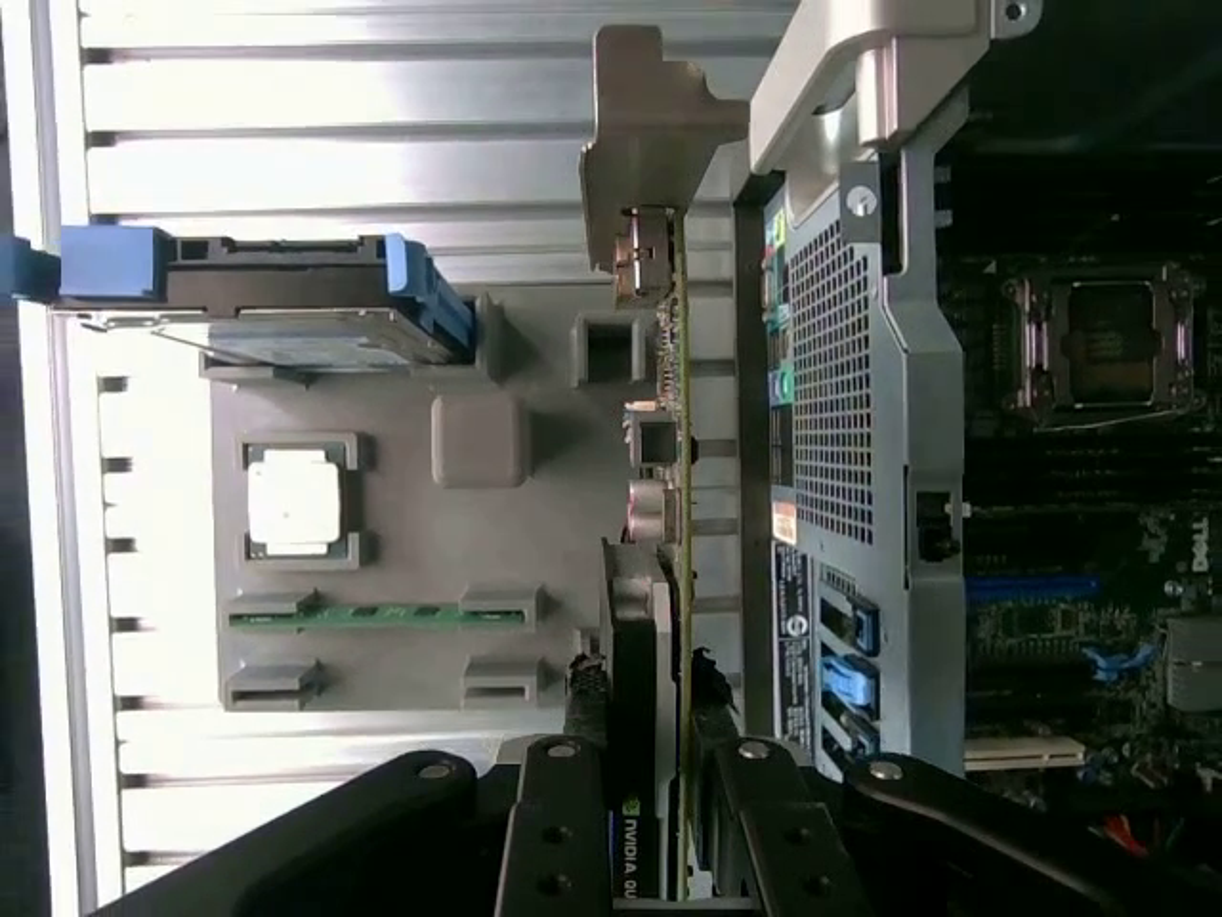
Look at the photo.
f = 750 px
[request] Would nudging the grey block at (482, 438) leftward in the camera's view give it more room from the CPU socket at (1100, 333)?
[reply] yes
[request] If a report wrongly lists one of the CPU socket at (1100, 333) or the grey block at (482, 438) as the larger, which one does it list?
[reply] the grey block
[request] With x increasing rightward, is the step dx from the image centre to the CPU socket at (1100, 333) positive?
[reply] yes
[request] If a camera's view just spans the CPU socket at (1100, 333), would the grey block at (482, 438) at that same distance fit inside it too?
[reply] yes
